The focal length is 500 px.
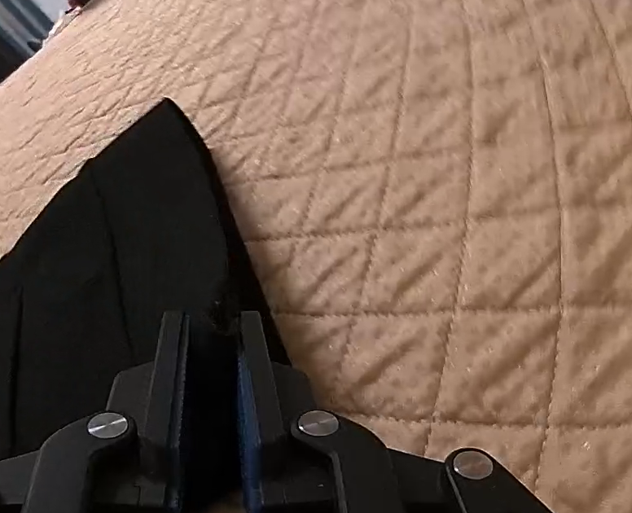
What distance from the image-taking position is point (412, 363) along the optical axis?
0.13m

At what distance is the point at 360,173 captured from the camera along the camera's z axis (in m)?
0.18

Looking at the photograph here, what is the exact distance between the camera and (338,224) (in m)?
0.17

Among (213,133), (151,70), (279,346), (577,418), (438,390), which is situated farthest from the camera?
(151,70)

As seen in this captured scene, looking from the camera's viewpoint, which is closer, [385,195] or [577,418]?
[577,418]

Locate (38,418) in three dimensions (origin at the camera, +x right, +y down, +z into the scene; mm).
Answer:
(-101, 65, 162)

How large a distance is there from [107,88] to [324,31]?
208 mm

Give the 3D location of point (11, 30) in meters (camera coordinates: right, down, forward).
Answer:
(-2.460, -1.865, 3.277)

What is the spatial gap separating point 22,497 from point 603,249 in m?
0.14

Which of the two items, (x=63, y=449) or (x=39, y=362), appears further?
(x=39, y=362)

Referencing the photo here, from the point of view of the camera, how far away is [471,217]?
14.4cm

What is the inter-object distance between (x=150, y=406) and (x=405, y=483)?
46 millimetres

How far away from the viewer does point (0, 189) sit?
0.36 metres

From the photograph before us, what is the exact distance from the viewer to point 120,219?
0.19m

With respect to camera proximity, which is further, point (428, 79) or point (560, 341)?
point (428, 79)

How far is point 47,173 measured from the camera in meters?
0.32

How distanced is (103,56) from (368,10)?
298mm

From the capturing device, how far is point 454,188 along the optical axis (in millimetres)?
152

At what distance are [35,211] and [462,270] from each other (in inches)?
11.02

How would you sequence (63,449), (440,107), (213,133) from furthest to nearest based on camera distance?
(213,133) > (440,107) > (63,449)

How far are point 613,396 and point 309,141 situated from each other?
148 mm

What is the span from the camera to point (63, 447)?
0.226ft

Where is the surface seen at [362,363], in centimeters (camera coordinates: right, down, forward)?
(1.3, 2.9, 13.5)
